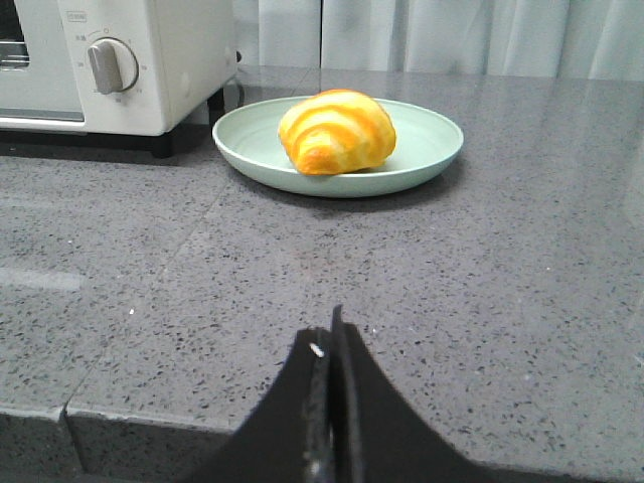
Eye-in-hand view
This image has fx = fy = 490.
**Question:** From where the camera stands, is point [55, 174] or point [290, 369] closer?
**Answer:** Point [290, 369].

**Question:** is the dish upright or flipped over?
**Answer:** upright

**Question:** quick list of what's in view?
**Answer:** green dish, yellow-orange object, white appliance with a knob, speckled countertop, dark pointed gripper part

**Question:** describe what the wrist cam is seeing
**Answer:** A speckled grey countertop with a pale green dish toward the back, holding a lumpy yellow-orange object. Part of a white appliance with a knob is at the upper left. A dark pointed shape, probably part of the gripper, comes up from the bottom edge.

